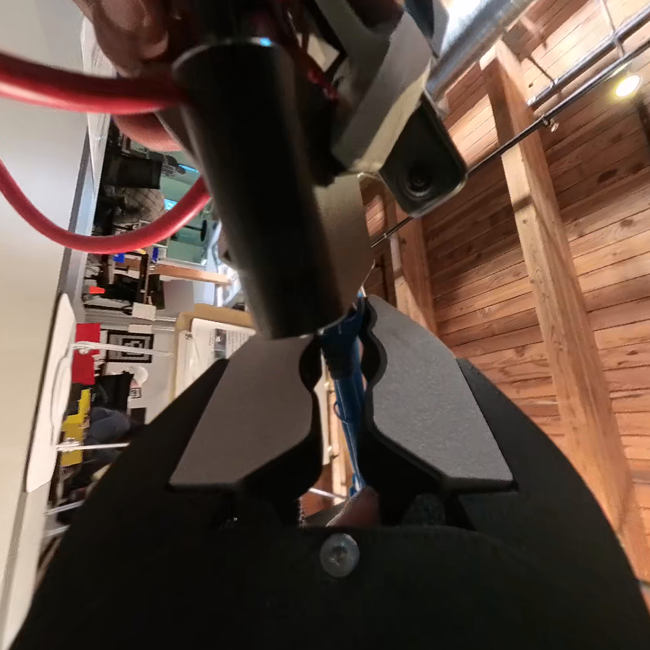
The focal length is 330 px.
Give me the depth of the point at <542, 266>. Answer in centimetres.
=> 199
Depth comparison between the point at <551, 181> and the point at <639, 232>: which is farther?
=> point at <551, 181>
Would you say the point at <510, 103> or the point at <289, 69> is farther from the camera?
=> point at <510, 103>
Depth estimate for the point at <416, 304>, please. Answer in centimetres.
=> 313
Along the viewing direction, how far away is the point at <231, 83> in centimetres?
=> 6
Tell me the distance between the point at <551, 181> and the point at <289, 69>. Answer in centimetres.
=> 301
